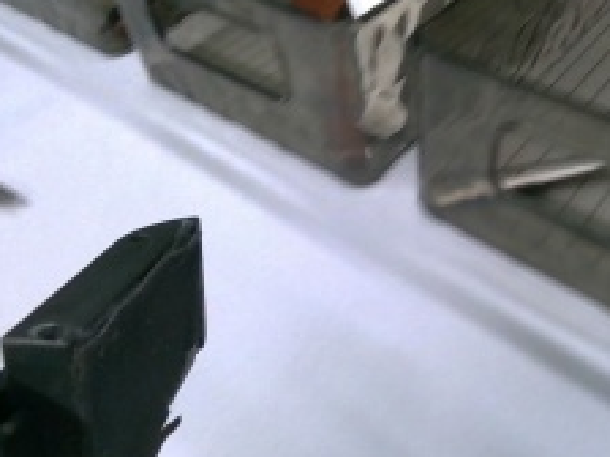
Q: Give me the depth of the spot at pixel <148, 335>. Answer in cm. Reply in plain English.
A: The depth of the spot at pixel <148, 335> is 7.9 centimeters.
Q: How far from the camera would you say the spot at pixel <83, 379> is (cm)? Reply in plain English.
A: Looking through the camera, the spot at pixel <83, 379> is about 6.5 centimeters away.
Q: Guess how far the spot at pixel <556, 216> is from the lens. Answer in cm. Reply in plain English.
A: The photo places the spot at pixel <556, 216> at a depth of 18.1 centimeters.
